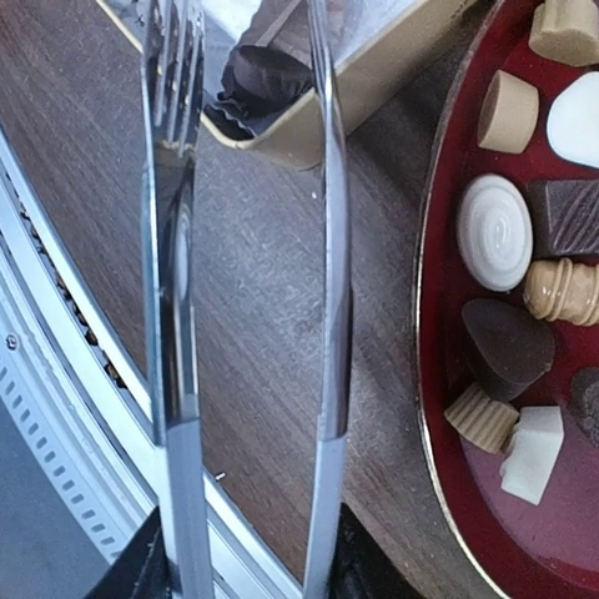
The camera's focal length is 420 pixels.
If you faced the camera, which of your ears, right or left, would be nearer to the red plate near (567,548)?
left
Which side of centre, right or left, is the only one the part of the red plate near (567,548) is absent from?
left
